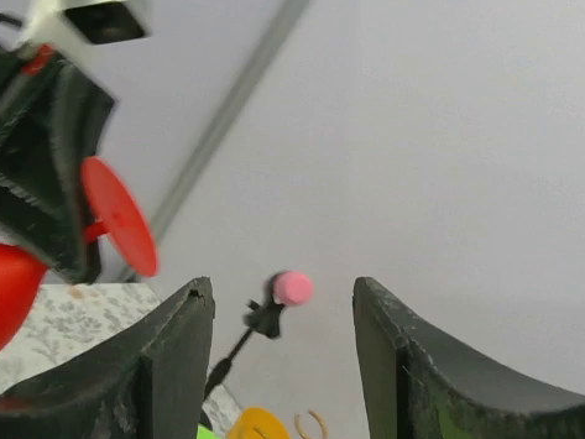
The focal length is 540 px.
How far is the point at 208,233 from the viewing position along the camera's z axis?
1.06 m

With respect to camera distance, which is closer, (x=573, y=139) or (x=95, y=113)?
(x=95, y=113)

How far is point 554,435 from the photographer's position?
0.04m

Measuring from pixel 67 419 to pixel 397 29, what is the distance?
2.949 feet

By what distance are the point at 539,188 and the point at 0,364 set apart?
0.79m

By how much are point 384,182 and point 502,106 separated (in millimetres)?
207

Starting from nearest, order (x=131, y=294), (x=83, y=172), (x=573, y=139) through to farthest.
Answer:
(x=83, y=172), (x=573, y=139), (x=131, y=294)

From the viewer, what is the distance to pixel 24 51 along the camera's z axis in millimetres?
285

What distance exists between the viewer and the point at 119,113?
88.7 cm

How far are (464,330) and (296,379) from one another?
1.013 feet

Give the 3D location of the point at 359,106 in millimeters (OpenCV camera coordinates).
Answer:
(111, -188, 895)

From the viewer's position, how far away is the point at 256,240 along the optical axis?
3.268ft

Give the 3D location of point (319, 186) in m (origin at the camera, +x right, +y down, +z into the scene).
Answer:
(0.046, -0.058, 0.928)

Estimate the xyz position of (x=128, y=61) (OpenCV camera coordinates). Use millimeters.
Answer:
(-259, -249, 835)

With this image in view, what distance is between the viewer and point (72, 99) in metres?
0.30

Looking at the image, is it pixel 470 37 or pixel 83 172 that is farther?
pixel 470 37

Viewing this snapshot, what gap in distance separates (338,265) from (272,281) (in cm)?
18.6

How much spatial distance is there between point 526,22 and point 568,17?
0.176 ft

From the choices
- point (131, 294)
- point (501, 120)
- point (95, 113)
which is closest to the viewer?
point (95, 113)

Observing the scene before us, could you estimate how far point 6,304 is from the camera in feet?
0.94

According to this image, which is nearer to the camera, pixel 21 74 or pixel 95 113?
pixel 21 74

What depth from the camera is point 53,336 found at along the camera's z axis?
846mm

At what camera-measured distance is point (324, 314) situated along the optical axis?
907 mm
